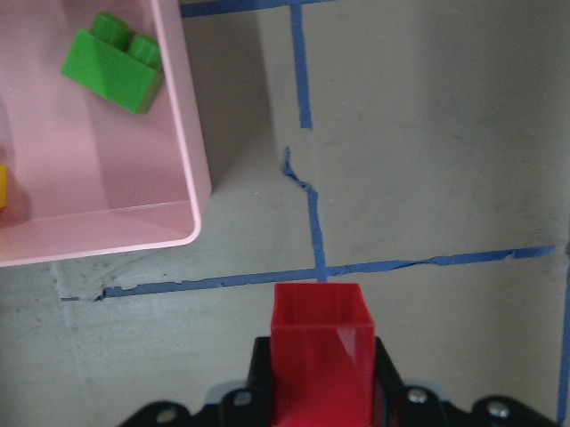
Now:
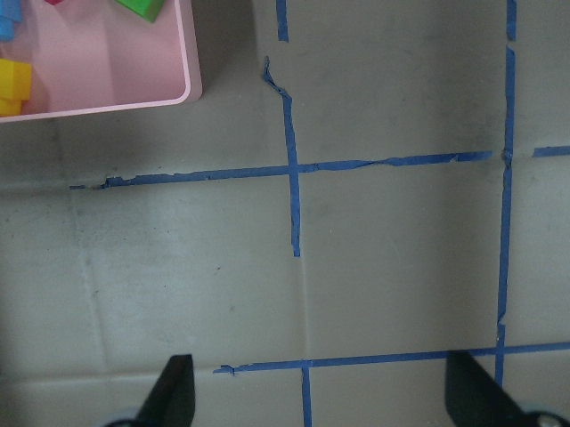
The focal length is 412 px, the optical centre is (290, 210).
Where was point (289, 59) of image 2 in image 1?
[315, 149]
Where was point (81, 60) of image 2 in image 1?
[66, 159]
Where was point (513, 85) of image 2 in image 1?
out of view
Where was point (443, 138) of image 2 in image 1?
[497, 233]
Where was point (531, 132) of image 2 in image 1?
out of view
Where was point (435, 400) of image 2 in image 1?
out of view
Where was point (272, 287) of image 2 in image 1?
hidden
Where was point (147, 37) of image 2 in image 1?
[143, 130]
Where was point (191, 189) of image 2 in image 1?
[203, 298]
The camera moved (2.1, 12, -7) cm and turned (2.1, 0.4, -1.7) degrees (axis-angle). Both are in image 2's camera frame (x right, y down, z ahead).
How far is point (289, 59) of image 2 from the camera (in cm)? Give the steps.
In image 1: (315, 149)
Lens distortion: small
Without the rotation = (315, 149) rotated by (-2.1, -0.4, 1.7) degrees = (314, 165)
Disparity in y = 165 - 59 = 106 px
Pixels from centre = 165 - 210 = -45 px
Depth = (focal length * move down - pixels from centre * move ahead) / disparity = (412 * 12 - (-45) * (-7)) / 106 = (4944 - 315) / 106 = 4629 / 106 = 43.7 cm
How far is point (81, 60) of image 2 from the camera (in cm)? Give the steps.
In image 1: (66, 159)
Lens distortion: small
Without the rotation = (66, 159) rotated by (-2.1, -0.4, 1.7) degrees = (65, 167)
Disparity in y = 167 - 60 = 107 px
Pixels from centre = 167 - 210 = -43 px
Depth = (focal length * move down - pixels from centre * move ahead) / disparity = (412 * 12 - (-43) * (-7)) / 107 = (4944 - 301) / 107 = 4643 / 107 = 43.4 cm
